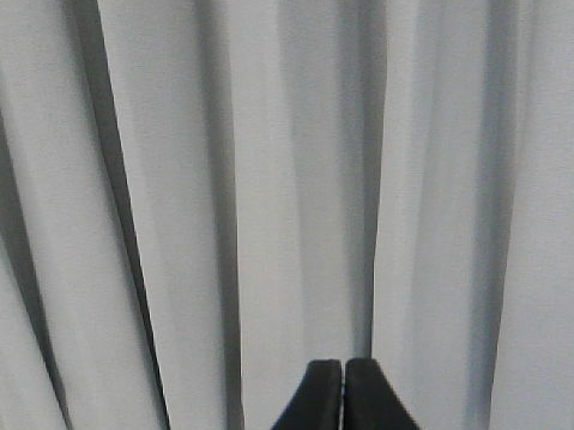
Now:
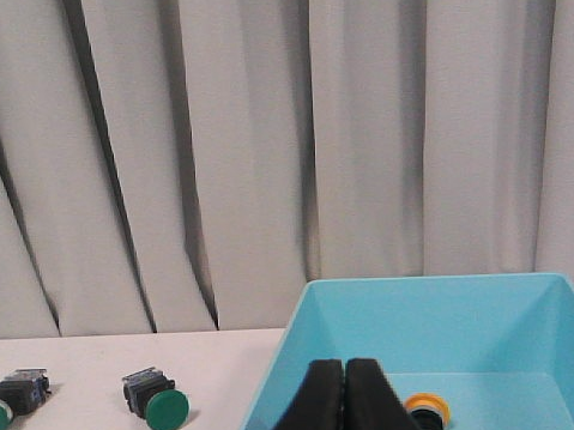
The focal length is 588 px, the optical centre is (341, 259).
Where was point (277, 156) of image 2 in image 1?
hidden
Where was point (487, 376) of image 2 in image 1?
out of view
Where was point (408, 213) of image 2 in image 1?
out of view
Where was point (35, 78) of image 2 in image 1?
[83, 286]
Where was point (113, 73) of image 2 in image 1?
[163, 292]
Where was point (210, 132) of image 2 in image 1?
[260, 351]
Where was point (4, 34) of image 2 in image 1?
[53, 244]
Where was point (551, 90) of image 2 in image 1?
out of view
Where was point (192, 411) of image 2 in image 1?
out of view
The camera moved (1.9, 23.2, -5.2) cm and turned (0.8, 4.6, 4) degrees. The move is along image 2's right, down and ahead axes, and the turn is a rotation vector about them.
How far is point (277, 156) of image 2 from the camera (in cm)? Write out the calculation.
Same point in image 1: hidden, so can't triangulate
Depth ≈ 61.8 cm
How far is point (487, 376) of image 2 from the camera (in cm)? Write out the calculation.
Same point in image 1: out of view, so can't triangulate
Depth ≈ 56.9 cm
